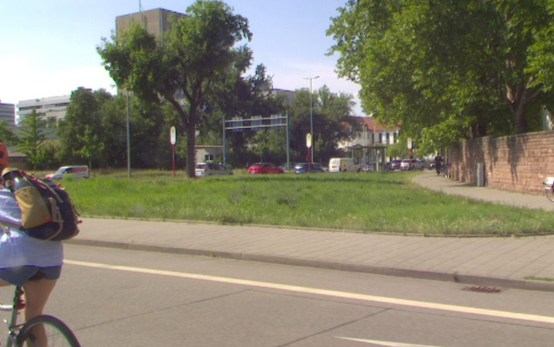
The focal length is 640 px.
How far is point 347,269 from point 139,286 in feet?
10.4

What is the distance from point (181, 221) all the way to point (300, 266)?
6499 millimetres

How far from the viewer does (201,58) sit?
38.2 m

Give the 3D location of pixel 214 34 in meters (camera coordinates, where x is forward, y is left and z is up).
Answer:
(39.29, 3.70, 8.10)

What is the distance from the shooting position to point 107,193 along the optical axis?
86.0 ft

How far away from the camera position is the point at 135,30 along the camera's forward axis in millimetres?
39575

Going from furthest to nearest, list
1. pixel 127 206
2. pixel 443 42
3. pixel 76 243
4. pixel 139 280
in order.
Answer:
1. pixel 443 42
2. pixel 127 206
3. pixel 139 280
4. pixel 76 243

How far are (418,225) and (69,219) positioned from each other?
10.4m

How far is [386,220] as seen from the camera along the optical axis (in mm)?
13329

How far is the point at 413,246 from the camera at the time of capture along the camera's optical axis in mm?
11407

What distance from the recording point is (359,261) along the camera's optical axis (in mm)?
10103

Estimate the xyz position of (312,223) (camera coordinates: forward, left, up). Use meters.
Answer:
(14.48, -0.83, -1.08)

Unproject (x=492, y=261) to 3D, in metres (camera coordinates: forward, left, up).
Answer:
(9.70, -3.36, -1.30)

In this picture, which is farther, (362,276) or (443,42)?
(443,42)

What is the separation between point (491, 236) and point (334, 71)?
3449cm

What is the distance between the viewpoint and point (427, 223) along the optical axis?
13185 mm

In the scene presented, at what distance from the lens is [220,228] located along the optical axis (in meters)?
14.8

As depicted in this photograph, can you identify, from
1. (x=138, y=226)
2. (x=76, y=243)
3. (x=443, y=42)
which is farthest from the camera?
(x=443, y=42)

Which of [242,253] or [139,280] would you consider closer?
[139,280]

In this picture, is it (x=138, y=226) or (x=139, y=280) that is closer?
(x=139, y=280)

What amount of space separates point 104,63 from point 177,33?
4.76 m

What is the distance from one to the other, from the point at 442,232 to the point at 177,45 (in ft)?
97.3

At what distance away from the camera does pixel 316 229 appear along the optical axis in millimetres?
13827
